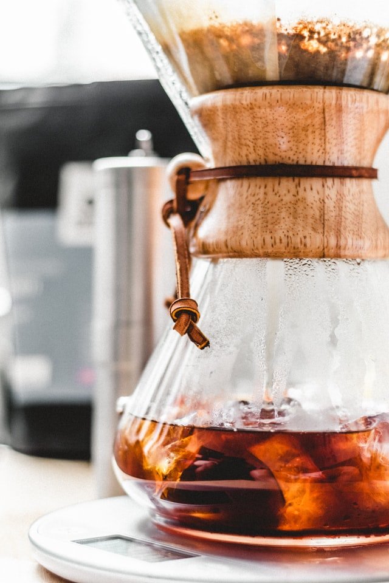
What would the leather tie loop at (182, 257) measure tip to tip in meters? 0.066 m.
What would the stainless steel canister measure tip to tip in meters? 0.178 m.
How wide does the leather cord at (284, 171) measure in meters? 0.005 m.
